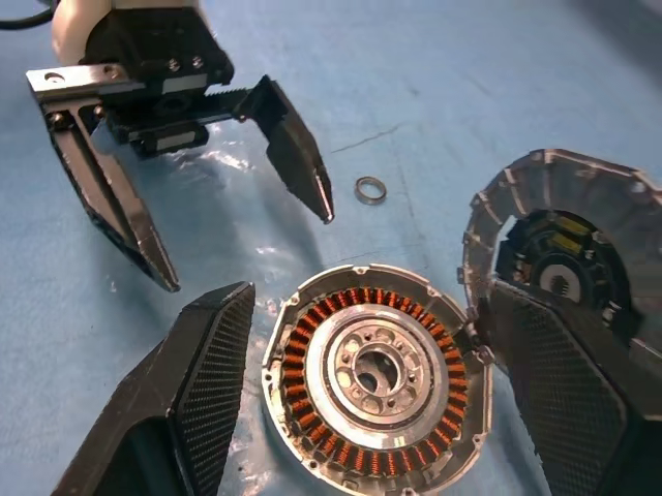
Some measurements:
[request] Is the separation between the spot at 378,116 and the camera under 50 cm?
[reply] yes
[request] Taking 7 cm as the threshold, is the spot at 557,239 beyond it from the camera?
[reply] yes
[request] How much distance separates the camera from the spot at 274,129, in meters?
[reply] 0.200 m
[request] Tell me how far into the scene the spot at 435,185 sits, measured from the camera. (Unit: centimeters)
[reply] 27.1 cm
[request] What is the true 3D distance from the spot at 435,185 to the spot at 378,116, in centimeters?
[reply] 7.1 cm
